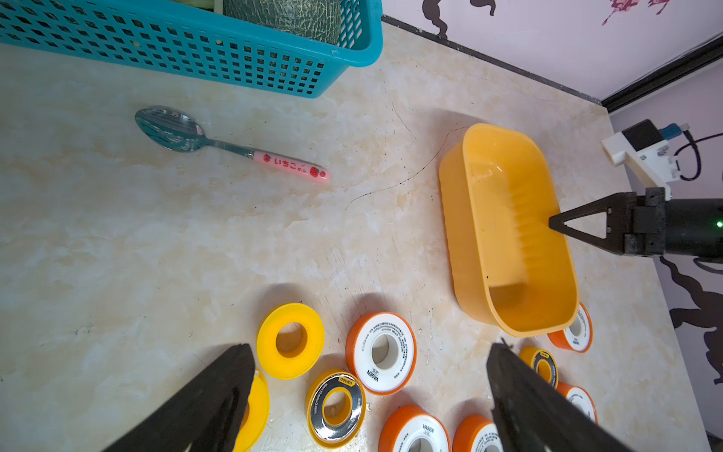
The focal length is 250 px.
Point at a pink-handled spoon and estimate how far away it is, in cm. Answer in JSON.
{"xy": [169, 127], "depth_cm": 22.3}
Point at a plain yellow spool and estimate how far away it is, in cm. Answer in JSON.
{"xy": [284, 364], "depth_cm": 21.2}
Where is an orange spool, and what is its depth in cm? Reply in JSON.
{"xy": [412, 427], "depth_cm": 24.5}
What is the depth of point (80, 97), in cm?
21.9
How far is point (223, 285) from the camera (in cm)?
22.9
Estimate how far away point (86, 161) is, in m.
0.21
